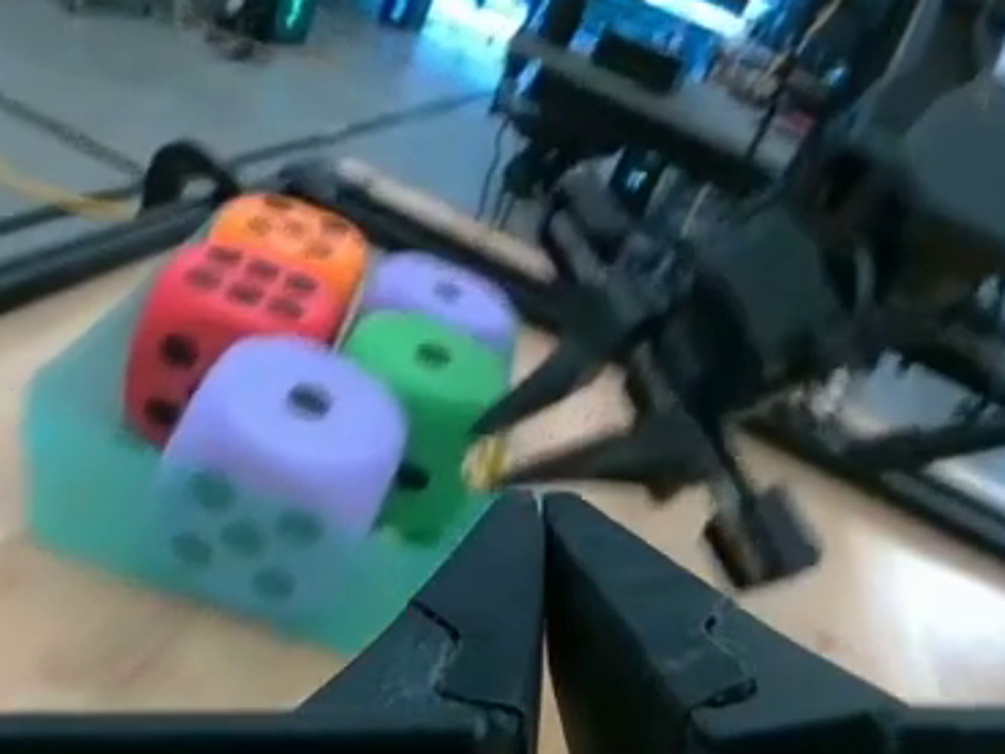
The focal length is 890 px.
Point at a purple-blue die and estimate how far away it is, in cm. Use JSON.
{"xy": [416, 285], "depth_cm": 46.4}
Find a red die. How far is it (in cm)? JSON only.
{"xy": [228, 293], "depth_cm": 38.7}
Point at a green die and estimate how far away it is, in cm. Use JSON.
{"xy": [446, 375], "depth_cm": 39.6}
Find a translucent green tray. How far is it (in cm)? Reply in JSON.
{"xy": [96, 512], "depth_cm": 32.0}
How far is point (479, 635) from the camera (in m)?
0.069
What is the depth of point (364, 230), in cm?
71.8
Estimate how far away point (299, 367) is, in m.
0.343
